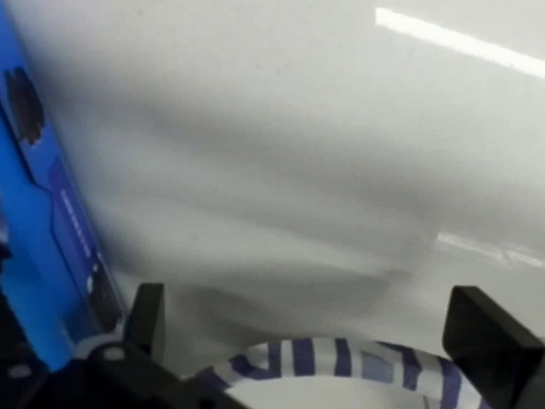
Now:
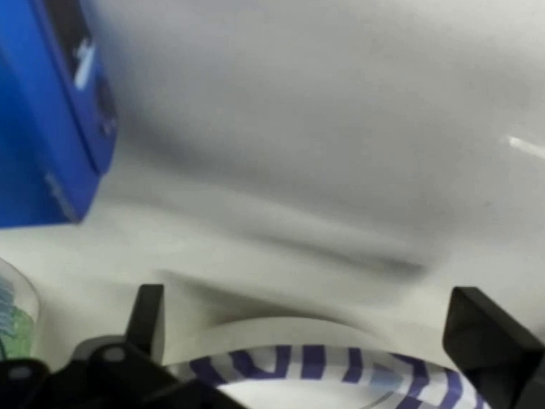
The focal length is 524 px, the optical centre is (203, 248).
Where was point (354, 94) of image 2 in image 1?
[285, 331]
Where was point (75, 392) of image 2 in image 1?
on the gripper
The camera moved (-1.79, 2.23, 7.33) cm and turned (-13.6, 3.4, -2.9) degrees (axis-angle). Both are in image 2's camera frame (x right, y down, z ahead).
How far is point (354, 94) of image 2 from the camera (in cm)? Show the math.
Match in image 1: (285, 331)
Lens distortion: small
Corrected for the turn = (285, 331) rotated by (13.6, -3.4, 2.9) degrees = (252, 209)
Parallax in y = 209 - 94 = 115 px
Pixels from centre = 209 - 248 = -39 px
Depth = (focal length * move down - pixels from centre * move ahead) / parallax = (524 * 2.23 - (-39) * 7.33) / 115 = (1168.52 - (-285.87)) / 115 = 1454.39 / 115 = 12.6 cm
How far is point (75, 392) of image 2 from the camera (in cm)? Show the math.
Match in image 1: it moves with the camera, so can't triangulate
Depth by eye: about 11.1 cm
